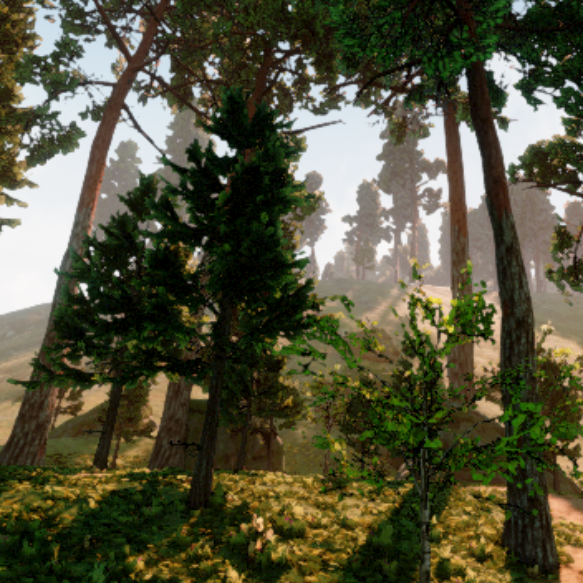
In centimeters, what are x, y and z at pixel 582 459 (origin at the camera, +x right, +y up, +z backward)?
(2037, -1143, -3694)

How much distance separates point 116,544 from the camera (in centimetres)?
1186

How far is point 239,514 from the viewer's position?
13.5 m

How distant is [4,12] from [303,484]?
45.1 meters

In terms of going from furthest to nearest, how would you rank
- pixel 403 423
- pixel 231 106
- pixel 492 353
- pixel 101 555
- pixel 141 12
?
pixel 492 353 > pixel 141 12 > pixel 231 106 > pixel 101 555 > pixel 403 423

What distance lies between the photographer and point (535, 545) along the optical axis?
41.7 ft

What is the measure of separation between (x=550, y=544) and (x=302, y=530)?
585 cm

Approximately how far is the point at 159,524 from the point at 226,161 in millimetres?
9619

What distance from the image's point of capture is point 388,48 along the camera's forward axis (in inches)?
603

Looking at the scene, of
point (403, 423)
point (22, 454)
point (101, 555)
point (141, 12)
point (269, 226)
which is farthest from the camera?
point (141, 12)

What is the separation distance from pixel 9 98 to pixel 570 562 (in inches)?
1818

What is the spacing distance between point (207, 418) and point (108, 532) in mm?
2955

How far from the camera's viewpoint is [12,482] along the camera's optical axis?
1458 centimetres

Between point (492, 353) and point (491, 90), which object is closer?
point (491, 90)

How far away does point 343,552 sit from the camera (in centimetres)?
1175

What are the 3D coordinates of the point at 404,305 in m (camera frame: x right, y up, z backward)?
(17.02, -1.57, -77.66)

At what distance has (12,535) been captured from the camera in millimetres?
11984

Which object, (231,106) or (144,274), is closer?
(231,106)

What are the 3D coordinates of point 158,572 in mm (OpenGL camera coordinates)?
(-2213, -4764, -10679)

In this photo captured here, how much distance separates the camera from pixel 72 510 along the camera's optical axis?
13.4 meters

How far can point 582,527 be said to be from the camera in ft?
53.4

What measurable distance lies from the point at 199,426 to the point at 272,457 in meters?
4.24

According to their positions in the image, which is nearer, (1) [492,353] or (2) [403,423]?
(2) [403,423]
